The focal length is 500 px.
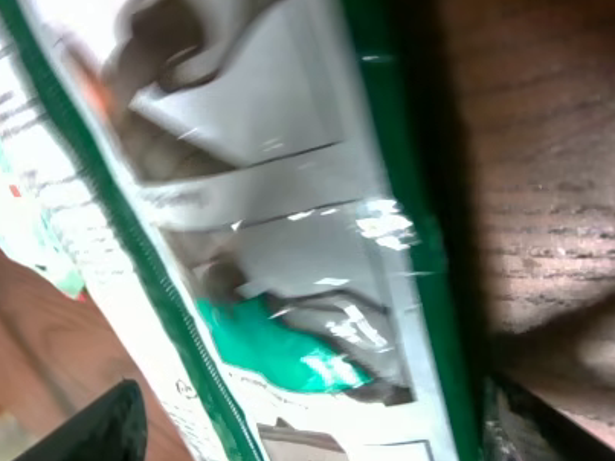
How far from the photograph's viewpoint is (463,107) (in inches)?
3.13

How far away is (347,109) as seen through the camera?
7.5 cm

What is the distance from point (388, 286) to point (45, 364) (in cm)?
41.1

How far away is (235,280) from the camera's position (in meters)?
0.099

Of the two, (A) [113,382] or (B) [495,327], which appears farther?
(A) [113,382]

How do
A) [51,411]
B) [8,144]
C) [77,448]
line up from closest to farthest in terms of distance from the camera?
[77,448], [8,144], [51,411]

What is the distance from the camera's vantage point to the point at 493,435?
8.6 centimetres

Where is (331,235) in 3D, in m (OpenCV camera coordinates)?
(0.004, 0.001, 0.084)

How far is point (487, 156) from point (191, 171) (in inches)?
2.10

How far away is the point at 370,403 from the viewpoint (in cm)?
9.4

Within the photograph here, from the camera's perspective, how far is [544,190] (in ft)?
0.253

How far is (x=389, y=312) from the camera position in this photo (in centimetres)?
8.5

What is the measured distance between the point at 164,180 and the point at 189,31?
0.103 feet

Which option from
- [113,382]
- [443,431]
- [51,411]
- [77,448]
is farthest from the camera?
[51,411]

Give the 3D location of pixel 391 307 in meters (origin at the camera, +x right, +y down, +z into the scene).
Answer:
(0.014, 0.013, 0.084)

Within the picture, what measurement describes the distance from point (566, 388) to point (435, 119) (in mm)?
55

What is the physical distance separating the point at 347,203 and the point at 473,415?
0.158 ft

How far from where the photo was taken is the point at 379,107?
7.5 cm

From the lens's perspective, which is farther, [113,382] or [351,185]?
[113,382]

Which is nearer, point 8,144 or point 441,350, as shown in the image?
point 441,350

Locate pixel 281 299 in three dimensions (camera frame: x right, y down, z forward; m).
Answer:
(-0.005, 0.013, 0.095)

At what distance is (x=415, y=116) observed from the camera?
0.279ft

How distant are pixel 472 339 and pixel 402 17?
0.205ft
